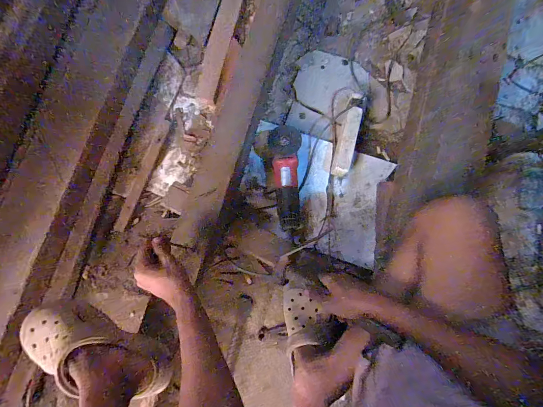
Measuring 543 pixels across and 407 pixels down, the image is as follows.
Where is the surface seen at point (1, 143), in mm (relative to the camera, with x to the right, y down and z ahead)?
(-592, -131, 613)

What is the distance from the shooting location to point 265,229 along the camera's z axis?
74.7cm

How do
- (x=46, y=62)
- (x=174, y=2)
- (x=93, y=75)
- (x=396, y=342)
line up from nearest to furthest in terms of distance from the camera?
(x=396, y=342) < (x=46, y=62) < (x=93, y=75) < (x=174, y=2)

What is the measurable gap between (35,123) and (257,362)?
78.0cm

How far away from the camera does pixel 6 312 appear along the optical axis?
1.991 feet

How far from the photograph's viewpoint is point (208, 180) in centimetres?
79.2

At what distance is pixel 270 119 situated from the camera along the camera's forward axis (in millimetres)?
816

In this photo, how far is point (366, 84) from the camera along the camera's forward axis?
85.6cm

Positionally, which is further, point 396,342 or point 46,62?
point 46,62

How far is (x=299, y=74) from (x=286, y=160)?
0.309 m

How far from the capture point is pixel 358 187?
78.5cm

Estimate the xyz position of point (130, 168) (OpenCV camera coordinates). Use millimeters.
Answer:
(-389, -97, 772)

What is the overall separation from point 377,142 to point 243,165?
401 millimetres

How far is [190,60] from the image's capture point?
2.845ft

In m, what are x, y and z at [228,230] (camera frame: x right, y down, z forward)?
(-0.117, 0.073, 0.760)

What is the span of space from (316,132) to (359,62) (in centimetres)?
30.7

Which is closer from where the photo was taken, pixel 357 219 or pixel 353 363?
pixel 353 363

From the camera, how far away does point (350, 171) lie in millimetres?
782

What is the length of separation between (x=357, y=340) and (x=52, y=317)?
0.541 metres

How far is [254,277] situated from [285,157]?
328mm

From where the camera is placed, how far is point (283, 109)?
82.6cm

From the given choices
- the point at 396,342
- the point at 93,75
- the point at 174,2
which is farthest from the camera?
the point at 174,2

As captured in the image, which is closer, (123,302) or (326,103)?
(123,302)
